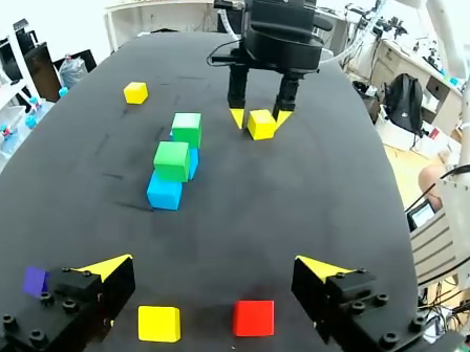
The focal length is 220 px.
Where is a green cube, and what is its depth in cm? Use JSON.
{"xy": [173, 155], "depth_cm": 20.8}
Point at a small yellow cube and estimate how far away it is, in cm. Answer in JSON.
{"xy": [135, 92], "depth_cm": 34.5}
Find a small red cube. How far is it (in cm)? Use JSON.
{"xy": [255, 315], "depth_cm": 14.7}
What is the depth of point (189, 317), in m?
0.17
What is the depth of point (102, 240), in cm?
21.4
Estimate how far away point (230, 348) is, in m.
0.15
